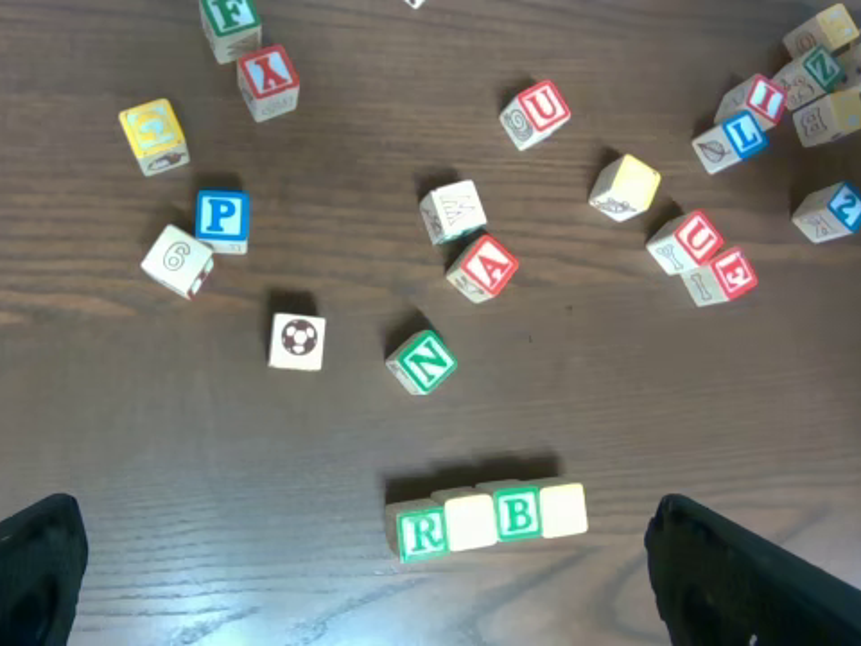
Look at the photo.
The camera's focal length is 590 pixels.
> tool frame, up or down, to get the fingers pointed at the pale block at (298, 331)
Down.
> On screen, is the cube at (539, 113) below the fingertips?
No.
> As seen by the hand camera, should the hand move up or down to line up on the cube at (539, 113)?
Up.
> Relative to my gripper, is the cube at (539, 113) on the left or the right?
Right.
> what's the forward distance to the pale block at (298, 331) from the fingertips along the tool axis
232 mm.
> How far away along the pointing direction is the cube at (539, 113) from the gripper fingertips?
341 mm.
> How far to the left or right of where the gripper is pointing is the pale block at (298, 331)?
Left by 36 mm.
